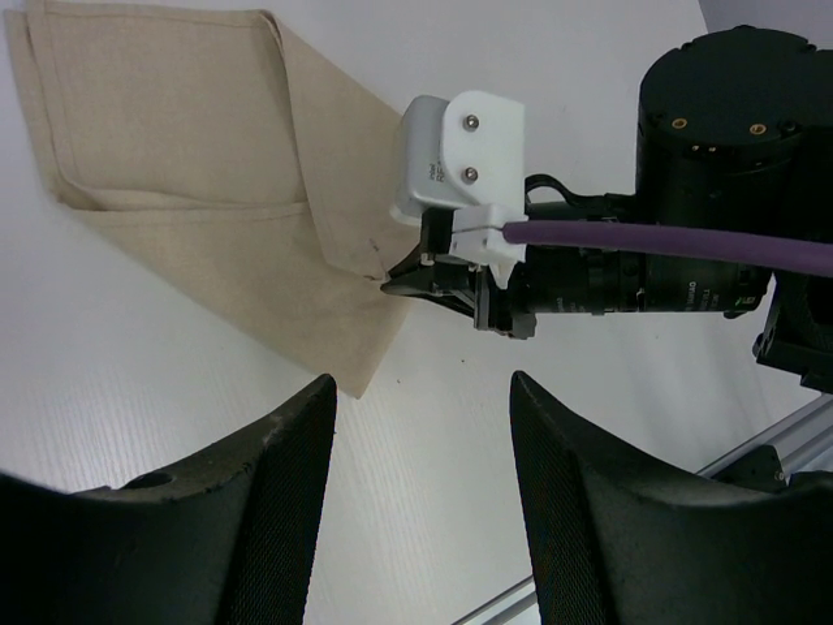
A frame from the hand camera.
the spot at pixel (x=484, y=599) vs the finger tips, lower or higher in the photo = lower
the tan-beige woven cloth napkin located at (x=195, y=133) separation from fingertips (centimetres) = 33.5
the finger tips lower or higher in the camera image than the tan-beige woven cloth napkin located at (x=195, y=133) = lower
